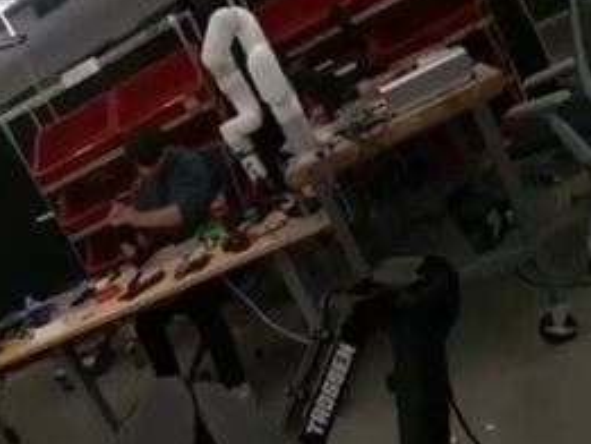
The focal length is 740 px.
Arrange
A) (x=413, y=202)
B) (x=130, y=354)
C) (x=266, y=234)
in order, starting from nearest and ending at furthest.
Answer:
(x=266, y=234) → (x=413, y=202) → (x=130, y=354)

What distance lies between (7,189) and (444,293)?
13.292 ft

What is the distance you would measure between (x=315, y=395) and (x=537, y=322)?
2.428 m

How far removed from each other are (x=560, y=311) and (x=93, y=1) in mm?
3790

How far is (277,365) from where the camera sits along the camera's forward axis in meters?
3.491

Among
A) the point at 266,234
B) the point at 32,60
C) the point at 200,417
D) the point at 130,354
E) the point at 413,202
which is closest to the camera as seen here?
the point at 200,417

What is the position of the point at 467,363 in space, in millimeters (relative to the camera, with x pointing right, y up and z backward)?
(623, -532, -2869)

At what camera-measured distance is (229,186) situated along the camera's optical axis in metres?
3.061

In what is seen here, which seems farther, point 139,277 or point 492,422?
point 139,277

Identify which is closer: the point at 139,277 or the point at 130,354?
the point at 139,277

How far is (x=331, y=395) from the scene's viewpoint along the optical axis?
68.5cm

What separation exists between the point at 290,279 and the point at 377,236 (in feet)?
1.984

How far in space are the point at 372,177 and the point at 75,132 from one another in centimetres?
156.5

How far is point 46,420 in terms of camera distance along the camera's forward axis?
403.7 cm

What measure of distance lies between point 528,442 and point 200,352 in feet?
5.852

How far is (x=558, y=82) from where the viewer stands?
3.104 meters

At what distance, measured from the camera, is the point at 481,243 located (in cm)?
324.6

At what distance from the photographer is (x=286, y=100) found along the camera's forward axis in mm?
2582

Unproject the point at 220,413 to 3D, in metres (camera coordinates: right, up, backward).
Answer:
(-0.009, -0.024, -0.090)

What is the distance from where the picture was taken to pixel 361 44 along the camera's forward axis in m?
3.888

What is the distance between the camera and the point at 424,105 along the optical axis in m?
2.579

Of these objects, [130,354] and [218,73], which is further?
[130,354]

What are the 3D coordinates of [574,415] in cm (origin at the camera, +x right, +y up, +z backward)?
(82.0, -58.8, -236.3)
